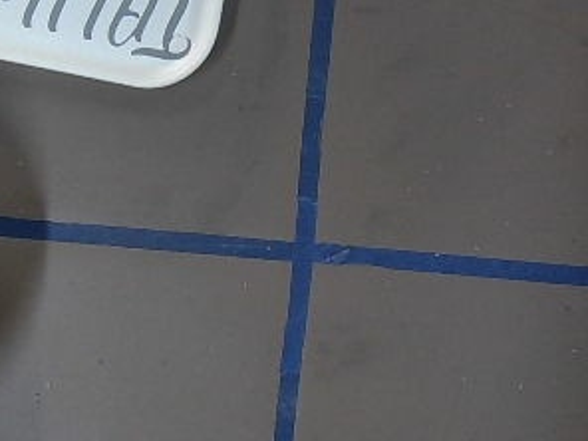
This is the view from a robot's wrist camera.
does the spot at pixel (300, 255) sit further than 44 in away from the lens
no

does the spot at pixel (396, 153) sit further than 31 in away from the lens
no

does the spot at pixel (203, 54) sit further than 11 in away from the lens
yes

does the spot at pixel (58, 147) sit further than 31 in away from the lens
no

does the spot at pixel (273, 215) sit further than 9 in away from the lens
yes

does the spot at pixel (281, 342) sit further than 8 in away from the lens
yes

